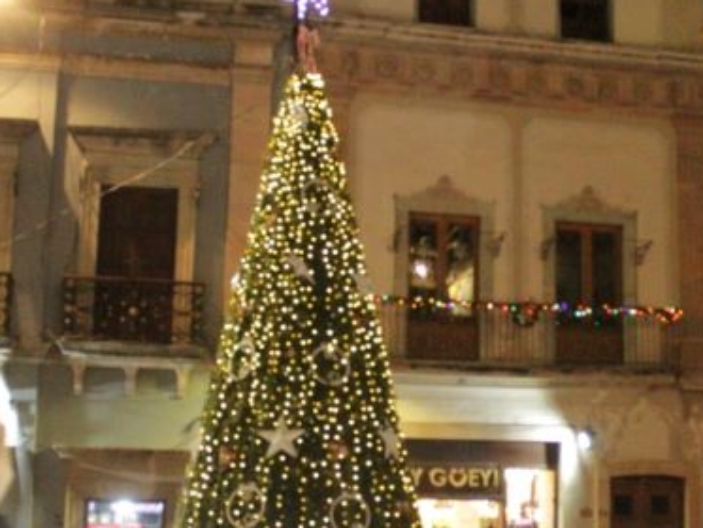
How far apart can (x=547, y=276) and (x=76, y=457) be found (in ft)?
25.1

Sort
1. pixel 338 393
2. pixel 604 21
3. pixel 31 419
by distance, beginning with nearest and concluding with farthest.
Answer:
1. pixel 338 393
2. pixel 31 419
3. pixel 604 21

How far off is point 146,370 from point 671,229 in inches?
341

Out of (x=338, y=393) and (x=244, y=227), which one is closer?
(x=338, y=393)

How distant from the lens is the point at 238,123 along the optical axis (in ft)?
66.1

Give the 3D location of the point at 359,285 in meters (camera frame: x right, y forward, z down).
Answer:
(0.08, 14.26, 0.23)

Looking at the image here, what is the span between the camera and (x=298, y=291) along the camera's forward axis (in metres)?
14.0

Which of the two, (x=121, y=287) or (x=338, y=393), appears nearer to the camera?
(x=338, y=393)

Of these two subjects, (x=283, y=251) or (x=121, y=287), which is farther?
(x=121, y=287)

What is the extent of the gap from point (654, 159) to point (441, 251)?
392 centimetres

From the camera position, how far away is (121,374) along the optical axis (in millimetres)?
19160

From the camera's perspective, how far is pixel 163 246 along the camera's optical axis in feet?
65.3

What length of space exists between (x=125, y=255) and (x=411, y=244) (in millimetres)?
4366

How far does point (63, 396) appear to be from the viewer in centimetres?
1897

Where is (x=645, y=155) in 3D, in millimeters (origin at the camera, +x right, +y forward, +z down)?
(4772, 21676, -1760)

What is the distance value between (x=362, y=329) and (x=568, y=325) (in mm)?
7426

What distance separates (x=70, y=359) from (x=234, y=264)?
8.79 ft

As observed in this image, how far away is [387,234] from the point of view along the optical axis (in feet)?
67.7

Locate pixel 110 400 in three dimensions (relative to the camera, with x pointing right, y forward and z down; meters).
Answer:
(-3.41, 19.14, 1.94)

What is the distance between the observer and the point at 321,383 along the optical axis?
13726 millimetres

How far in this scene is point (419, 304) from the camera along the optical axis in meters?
20.3

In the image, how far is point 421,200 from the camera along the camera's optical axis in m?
20.8

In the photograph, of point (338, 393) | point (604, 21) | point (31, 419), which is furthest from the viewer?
point (604, 21)
